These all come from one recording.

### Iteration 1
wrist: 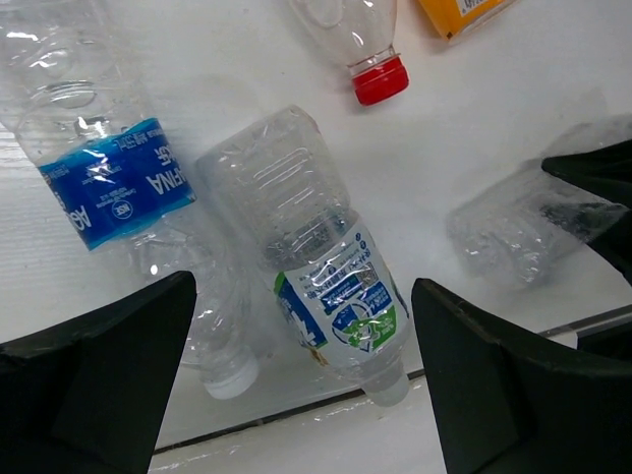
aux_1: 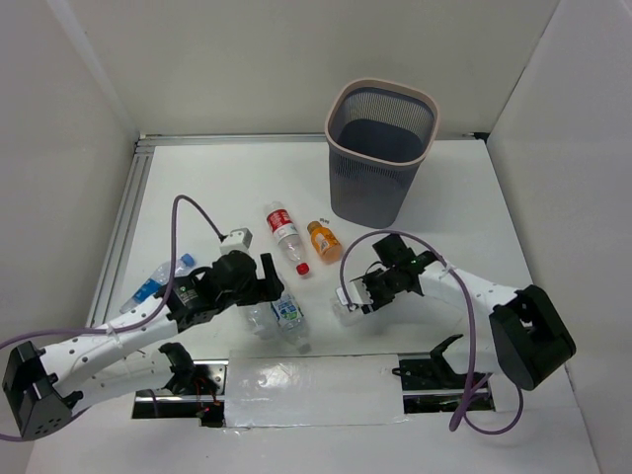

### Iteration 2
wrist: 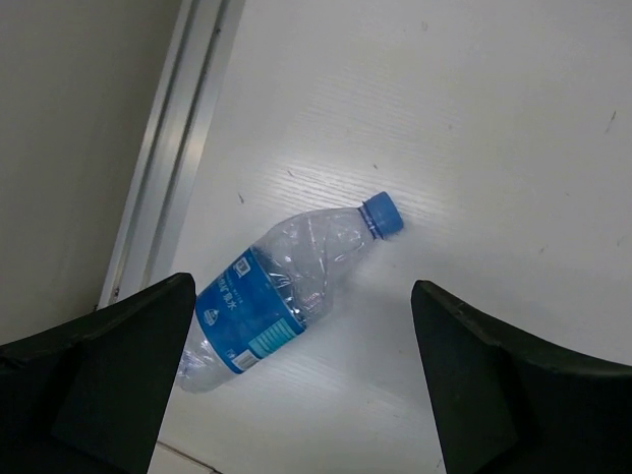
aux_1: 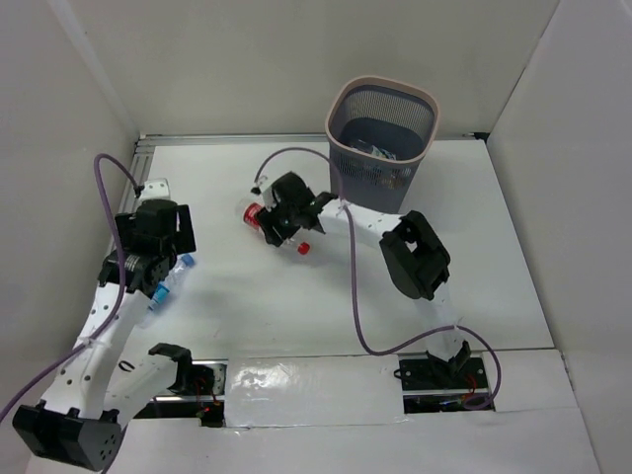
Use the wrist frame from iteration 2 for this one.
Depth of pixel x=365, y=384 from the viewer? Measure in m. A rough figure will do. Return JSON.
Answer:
{"result_m": 0.32}
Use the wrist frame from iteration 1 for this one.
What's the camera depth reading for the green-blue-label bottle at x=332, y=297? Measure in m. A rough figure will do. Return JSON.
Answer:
{"result_m": 0.21}
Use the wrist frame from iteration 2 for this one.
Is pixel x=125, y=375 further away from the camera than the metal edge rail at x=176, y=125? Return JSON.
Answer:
{"result": false}
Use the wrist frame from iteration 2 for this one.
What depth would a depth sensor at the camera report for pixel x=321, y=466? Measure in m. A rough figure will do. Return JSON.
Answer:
{"result_m": 0.33}
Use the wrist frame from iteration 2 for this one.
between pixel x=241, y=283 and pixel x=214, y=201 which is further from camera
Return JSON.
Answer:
{"result": "pixel x=214, y=201"}
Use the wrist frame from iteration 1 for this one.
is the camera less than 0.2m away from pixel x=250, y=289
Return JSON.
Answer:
{"result": false}
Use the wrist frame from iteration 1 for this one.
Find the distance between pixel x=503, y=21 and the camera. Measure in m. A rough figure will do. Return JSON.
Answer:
{"result_m": 0.30}
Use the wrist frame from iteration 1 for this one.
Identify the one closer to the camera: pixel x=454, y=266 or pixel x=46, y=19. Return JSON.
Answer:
{"result": "pixel x=46, y=19"}
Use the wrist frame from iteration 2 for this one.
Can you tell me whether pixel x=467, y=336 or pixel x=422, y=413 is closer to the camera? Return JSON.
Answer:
{"result": "pixel x=467, y=336"}
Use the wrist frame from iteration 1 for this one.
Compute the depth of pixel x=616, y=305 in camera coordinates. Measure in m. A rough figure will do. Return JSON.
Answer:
{"result_m": 0.41}
